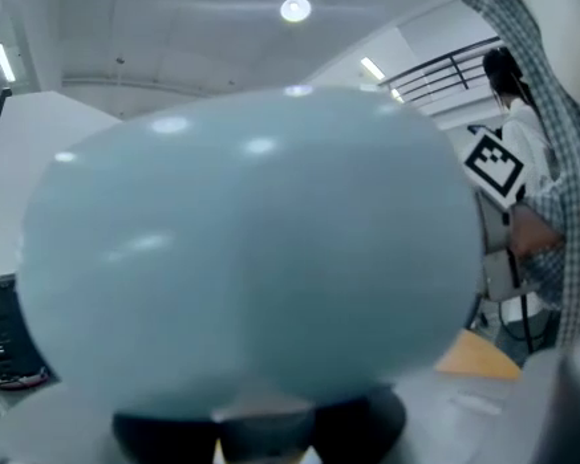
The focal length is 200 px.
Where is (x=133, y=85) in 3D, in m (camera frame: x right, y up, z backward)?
(-3.468, 3.639, -3.278)

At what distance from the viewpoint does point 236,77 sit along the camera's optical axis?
4.226m

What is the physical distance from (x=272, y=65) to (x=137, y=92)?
3338 millimetres

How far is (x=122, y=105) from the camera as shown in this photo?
11.808 feet

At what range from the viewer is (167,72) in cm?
343.4

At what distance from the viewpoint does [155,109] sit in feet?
13.835

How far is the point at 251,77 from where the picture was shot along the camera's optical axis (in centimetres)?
435.5

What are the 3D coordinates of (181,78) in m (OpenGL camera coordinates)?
(-2.401, 3.788, -3.741)

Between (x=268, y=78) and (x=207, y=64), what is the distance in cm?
147.5

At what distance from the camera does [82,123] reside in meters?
1.468

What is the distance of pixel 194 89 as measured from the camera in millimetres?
4142

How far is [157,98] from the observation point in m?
3.943

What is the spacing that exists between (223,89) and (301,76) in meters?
2.021

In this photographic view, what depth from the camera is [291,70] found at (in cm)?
397.2

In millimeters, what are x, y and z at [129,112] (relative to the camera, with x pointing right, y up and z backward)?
(-4085, 3385, -3880)
